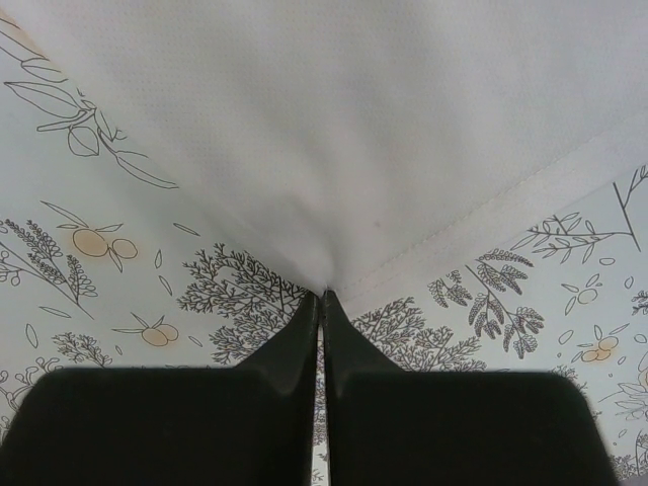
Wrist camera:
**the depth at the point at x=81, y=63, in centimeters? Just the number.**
10.1

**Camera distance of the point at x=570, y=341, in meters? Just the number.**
0.175

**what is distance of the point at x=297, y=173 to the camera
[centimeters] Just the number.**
12.1

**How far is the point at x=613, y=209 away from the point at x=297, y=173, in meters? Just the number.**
0.109

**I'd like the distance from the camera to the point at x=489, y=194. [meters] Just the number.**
0.129

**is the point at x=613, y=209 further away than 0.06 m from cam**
Yes

